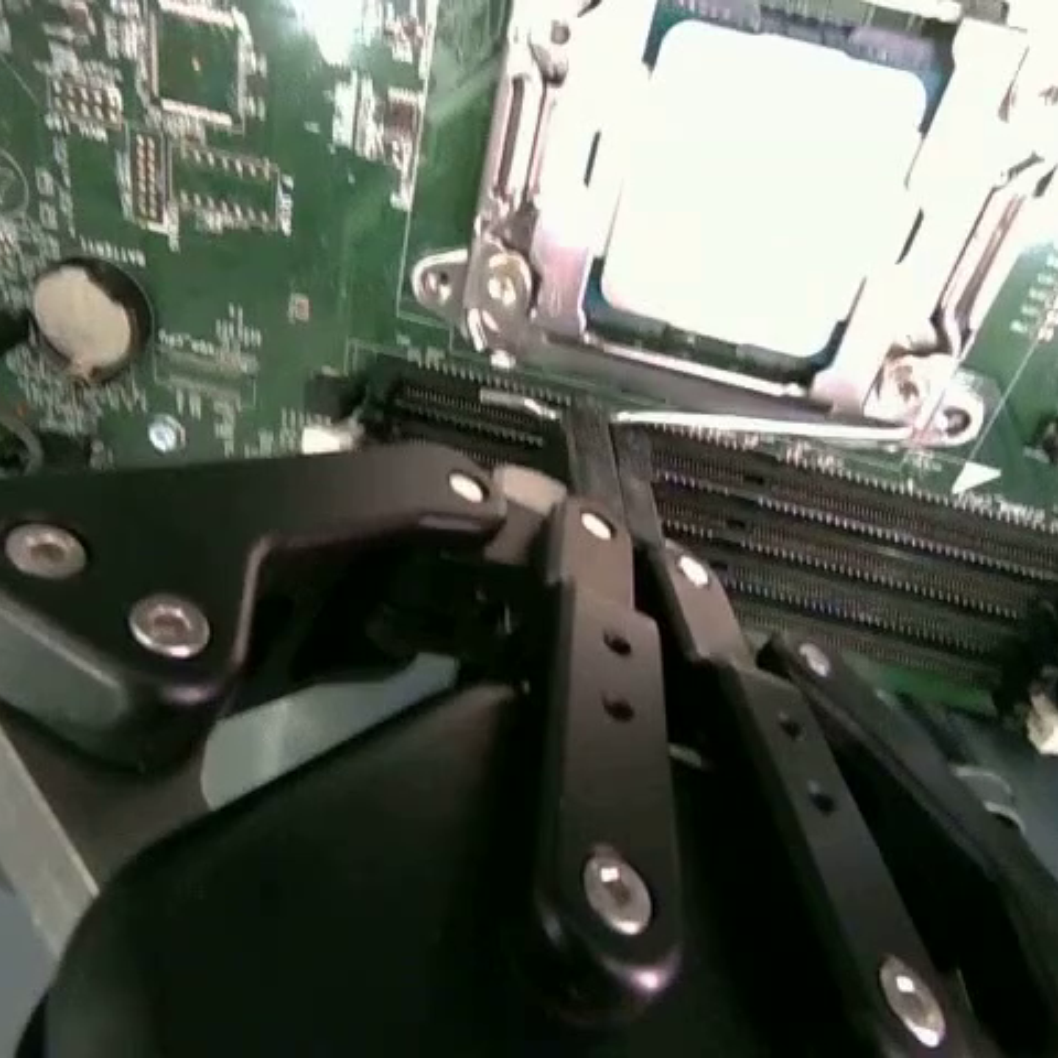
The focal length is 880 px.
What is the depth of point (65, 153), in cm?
15.5
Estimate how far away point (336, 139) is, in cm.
14.5
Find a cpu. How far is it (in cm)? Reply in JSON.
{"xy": [761, 181], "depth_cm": 13.1}
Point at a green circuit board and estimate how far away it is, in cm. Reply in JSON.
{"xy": [239, 199], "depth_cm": 15.4}
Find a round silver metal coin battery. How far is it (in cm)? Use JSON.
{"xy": [89, 322], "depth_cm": 16.6}
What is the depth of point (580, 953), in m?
0.057
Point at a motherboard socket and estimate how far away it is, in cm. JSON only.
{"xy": [545, 243], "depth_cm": 14.2}
